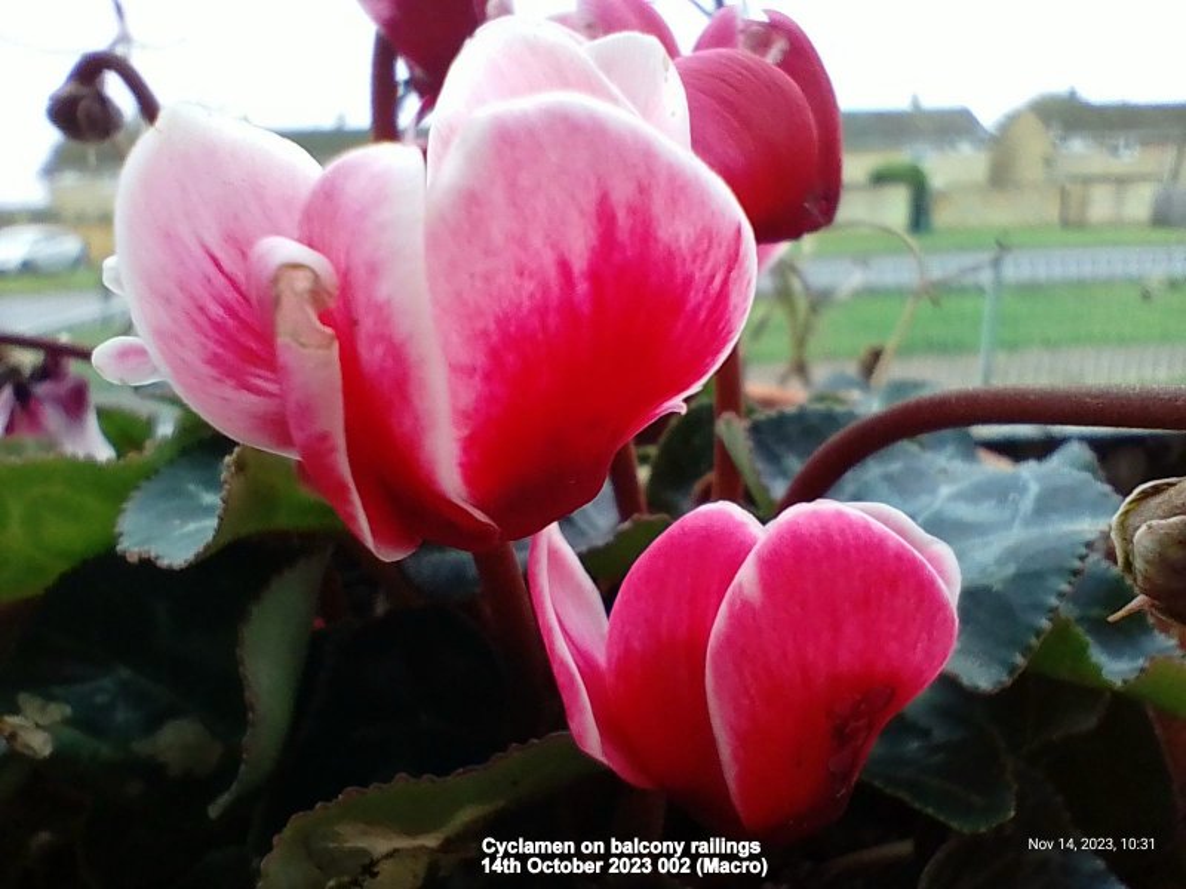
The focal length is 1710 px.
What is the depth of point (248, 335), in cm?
14.4
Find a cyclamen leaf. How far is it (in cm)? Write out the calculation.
Pixel: (976, 522)
Edge pixels: (783, 412), (1065, 590)
Apparent span = sqrt((1065 - 783)^2 + (590 - 412)^2) = 333 px
Actual span ≈ 4.3 cm
Depth = focal length * actual span / apparent span = 1710 * 4.3 / 333 = 22.1 cm
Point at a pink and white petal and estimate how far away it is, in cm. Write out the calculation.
Pixel: (575, 295)
Edge pixels: (525, 535), (611, 108)
Apparent span = sqrt((611 - 525)^2 + (535 - 108)^2) = 436 px
Actual span ≈ 3.5 cm
Depth = focal length * actual span / apparent span = 1710 * 3.5 / 436 = 13.7 cm
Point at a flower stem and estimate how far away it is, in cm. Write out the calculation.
Pixel: (515, 633)
Edge pixels: (494, 547), (538, 728)
Apparent span = sqrt((538 - 494)^2 + (728 - 547)^2) = 186 px
Actual span ≈ 2.1 cm
Depth = focal length * actual span / apparent span = 1710 * 2.1 / 186 = 19.3 cm
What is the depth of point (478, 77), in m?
0.139
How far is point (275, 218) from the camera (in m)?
0.145
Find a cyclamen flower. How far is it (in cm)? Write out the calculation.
Pixel: (442, 288)
Edge pixels: (95, 354), (749, 239)
Apparent span = sqrt((749 - 95)^2 + (354 - 239)^2) = 664 px
Actual span ≈ 5.4 cm
Depth = focal length * actual span / apparent span = 1710 * 5.4 / 664 = 13.9 cm
